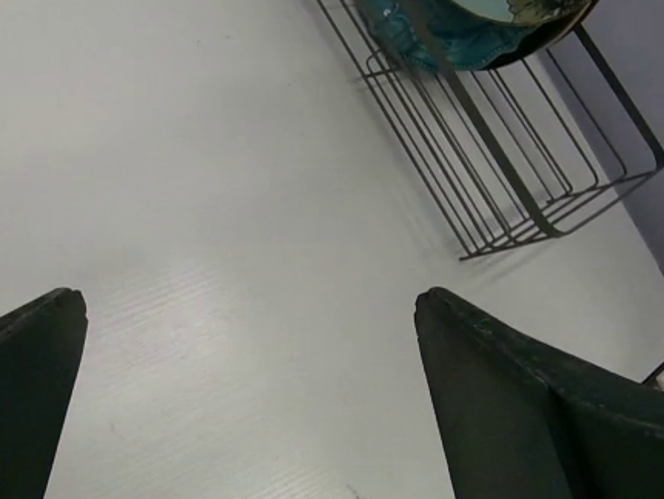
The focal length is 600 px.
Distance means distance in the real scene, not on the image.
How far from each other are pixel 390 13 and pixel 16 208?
0.396 metres

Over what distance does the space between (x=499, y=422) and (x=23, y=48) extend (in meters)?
0.419

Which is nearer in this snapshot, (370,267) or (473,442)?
(473,442)

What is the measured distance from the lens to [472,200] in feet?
1.992

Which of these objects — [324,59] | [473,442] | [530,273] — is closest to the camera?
[473,442]

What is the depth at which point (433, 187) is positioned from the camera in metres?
0.585

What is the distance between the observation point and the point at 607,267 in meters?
0.704

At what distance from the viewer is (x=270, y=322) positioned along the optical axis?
0.433 meters

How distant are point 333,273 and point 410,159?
162 mm

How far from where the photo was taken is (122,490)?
33.9 cm

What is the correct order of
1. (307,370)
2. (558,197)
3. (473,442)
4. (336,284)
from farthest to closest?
(558,197) > (336,284) > (307,370) > (473,442)

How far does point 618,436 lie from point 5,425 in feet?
0.314

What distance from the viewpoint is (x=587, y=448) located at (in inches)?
2.91

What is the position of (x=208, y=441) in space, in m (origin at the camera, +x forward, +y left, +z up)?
(0.378, 0.078, -0.121)

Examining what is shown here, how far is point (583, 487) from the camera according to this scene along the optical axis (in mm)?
75

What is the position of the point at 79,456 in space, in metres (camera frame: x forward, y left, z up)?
(0.332, 0.143, -0.117)

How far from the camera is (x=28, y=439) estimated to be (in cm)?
11.2

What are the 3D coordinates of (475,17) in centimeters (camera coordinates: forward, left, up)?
(55.3, -12.9, 21.1)

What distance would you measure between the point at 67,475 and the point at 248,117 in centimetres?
29.7

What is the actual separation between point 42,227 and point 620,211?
666mm

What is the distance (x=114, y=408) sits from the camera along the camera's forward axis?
35.1cm

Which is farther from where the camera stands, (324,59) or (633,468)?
(324,59)

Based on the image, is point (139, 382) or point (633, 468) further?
point (139, 382)
